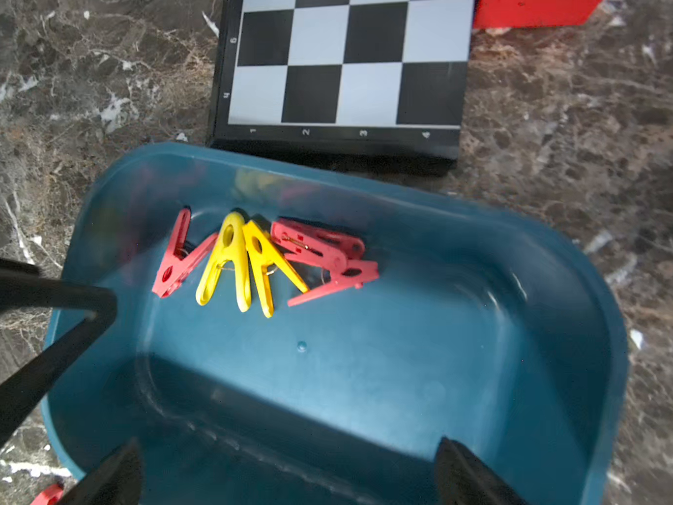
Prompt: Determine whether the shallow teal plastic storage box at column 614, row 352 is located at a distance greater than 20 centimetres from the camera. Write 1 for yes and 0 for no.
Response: 0

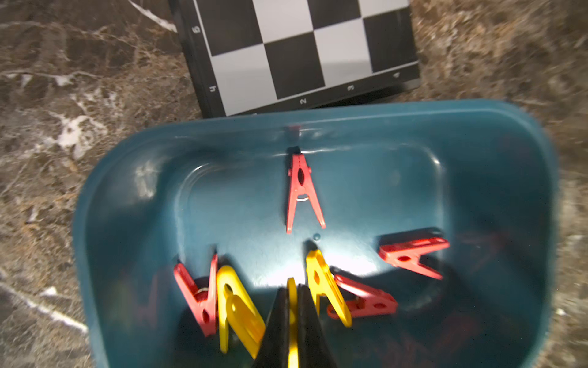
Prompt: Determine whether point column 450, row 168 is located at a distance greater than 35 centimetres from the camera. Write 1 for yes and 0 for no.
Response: 0

